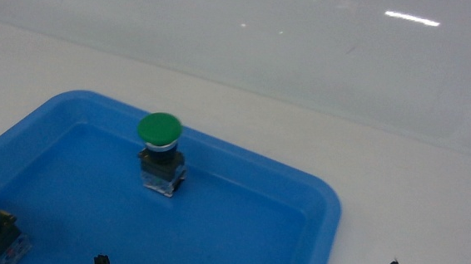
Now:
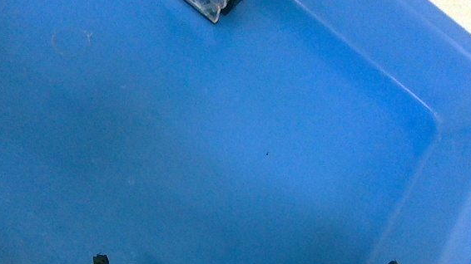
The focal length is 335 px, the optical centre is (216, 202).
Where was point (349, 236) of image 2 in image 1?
out of view
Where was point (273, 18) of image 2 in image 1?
[202, 185]
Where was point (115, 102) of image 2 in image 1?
[128, 250]
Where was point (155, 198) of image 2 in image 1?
out of view
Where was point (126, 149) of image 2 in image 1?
out of view
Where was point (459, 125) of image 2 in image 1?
[312, 216]
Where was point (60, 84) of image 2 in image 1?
[100, 248]
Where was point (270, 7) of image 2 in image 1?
[199, 180]
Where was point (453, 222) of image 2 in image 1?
out of view
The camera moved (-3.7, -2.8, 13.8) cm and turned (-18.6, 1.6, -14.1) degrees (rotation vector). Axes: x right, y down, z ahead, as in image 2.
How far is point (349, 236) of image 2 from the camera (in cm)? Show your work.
Same point in image 1: out of view, so can't triangulate
Depth ≈ 15.4 cm
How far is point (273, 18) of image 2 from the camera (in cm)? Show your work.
Same point in image 1: (202, 185)
Lens distortion: small
Corrected for the turn = (202, 185) rotated by (18.6, -1.6, 14.1) degrees = (210, 67)
Disparity in x = 210 − 273 = -63 px
Pixels from centre = 210 − 216 = -6 px
Depth = (focal length × move right − pixels from centre × move ahead) ÷ disparity = (335 × (-3.7) − (-6) × 13.8) ÷ (-63) = (-1239.5 − (-82.8)) ÷ (-63) = -1156.7 ÷ (-63) = 18.4 cm
